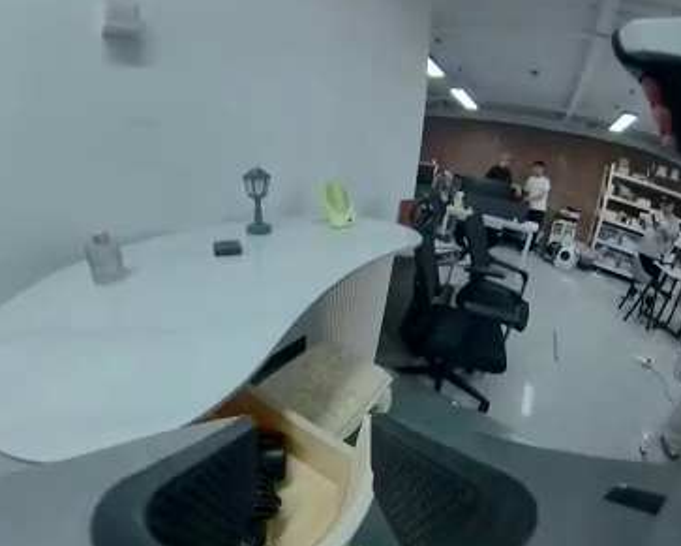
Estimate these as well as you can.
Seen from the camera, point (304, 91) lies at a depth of 1.0 m.
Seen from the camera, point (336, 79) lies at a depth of 1.2 m.
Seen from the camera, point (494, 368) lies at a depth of 1.3 m.
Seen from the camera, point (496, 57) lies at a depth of 3.2 m.
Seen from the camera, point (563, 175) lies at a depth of 5.0 m.
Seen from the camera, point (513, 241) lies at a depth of 5.2 m.
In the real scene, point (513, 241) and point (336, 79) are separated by 5.3 m, point to point.
